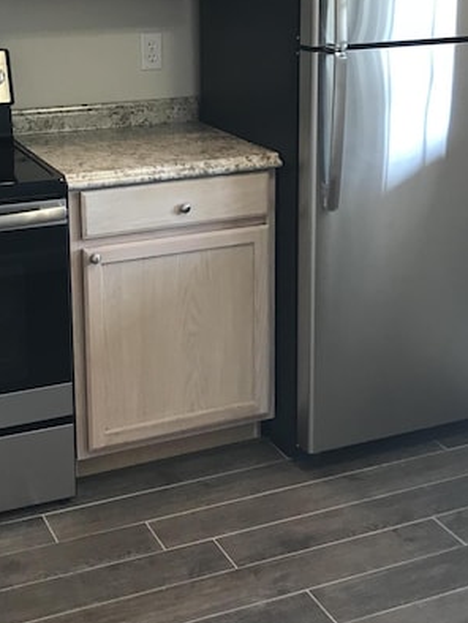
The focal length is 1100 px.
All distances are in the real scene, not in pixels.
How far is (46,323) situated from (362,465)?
99cm

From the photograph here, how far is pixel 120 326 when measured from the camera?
2907 mm

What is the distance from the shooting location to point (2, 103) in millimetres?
3060

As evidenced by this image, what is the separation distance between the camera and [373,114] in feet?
9.28

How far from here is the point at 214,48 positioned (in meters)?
3.26

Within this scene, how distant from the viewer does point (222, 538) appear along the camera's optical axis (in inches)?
110

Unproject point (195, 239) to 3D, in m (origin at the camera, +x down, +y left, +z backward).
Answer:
(-0.19, 0.10, -2.93)

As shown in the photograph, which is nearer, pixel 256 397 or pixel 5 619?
pixel 5 619

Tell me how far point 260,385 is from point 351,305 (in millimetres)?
364

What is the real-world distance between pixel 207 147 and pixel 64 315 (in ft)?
2.07

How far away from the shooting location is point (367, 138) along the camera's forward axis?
9.33ft

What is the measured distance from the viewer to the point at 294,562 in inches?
106

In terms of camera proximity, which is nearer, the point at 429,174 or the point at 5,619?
the point at 5,619

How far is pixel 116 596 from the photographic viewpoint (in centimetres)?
255

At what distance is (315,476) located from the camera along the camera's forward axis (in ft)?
10.1

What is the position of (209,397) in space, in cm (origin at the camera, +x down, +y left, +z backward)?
(23, 7, -308)

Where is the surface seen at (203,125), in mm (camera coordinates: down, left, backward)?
(-578, 96, -3375)

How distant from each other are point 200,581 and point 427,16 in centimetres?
152

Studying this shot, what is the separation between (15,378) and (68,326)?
185 mm

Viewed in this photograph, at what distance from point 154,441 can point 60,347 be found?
0.44 metres
